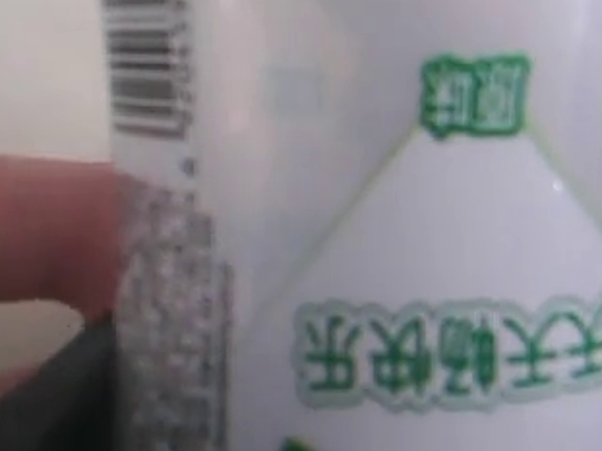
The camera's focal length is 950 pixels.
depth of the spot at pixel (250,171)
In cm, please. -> About 7.9 centimetres.
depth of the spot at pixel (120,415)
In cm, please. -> About 9.7 centimetres.
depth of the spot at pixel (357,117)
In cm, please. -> About 7.6 centimetres.
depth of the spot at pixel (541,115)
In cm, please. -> About 7.7 centimetres.
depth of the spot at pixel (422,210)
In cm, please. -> About 7.7 centimetres.
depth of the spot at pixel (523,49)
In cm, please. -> About 7.5 centimetres.
